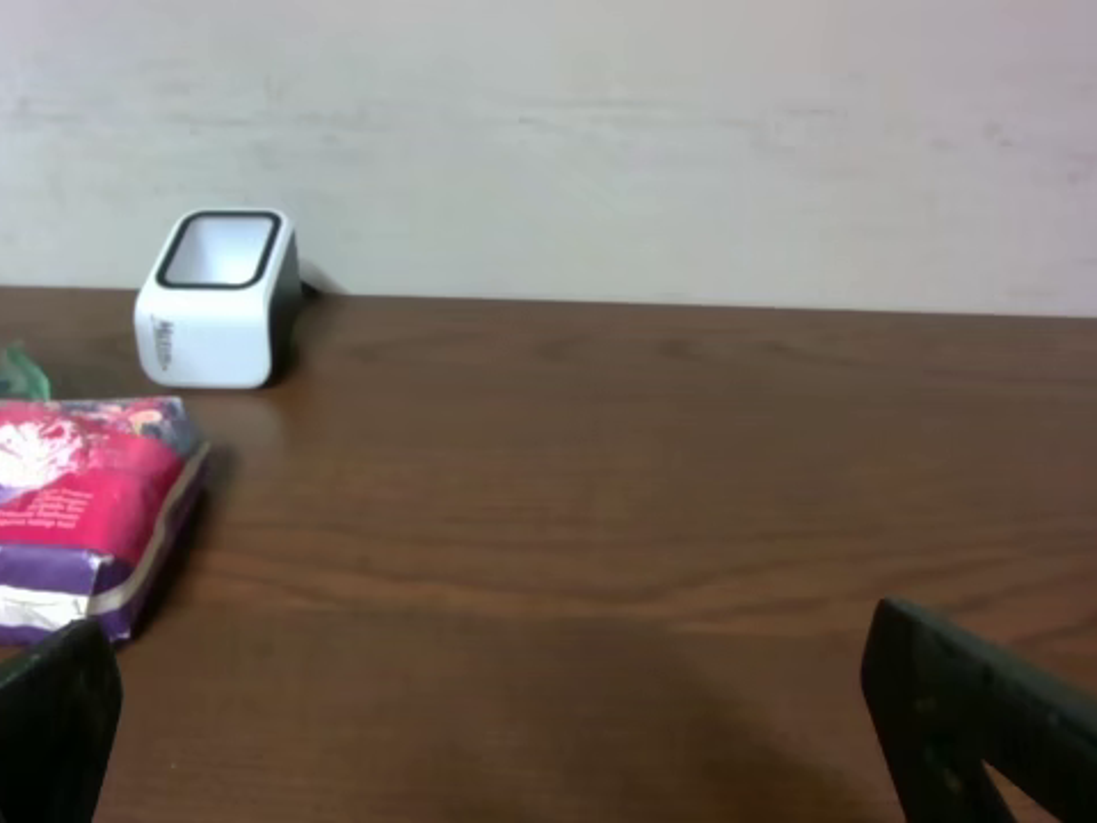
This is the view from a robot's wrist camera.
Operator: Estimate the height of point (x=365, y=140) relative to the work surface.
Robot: Measured up from the work surface, point (x=365, y=140) is at 126 mm.
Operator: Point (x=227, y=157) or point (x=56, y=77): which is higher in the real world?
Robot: Of point (x=227, y=157) and point (x=56, y=77), point (x=56, y=77) is higher.
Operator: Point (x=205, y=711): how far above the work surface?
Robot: Relative to the work surface, the height of point (x=205, y=711) is 0 mm.
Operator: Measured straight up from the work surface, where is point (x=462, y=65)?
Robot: Measured up from the work surface, point (x=462, y=65) is at 177 mm.
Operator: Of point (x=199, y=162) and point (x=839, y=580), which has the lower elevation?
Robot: Of point (x=199, y=162) and point (x=839, y=580), point (x=839, y=580) is lower.
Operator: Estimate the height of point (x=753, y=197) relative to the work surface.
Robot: Measured up from the work surface, point (x=753, y=197) is at 87 mm.
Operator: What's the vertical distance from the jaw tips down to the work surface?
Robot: The fingertips are 164 mm off the work surface.
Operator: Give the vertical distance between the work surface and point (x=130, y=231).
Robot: Point (x=130, y=231) is 53 mm above the work surface.
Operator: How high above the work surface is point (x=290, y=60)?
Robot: Measured up from the work surface, point (x=290, y=60) is at 181 mm.
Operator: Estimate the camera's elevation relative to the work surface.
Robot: The camera is 244 mm above the work surface.
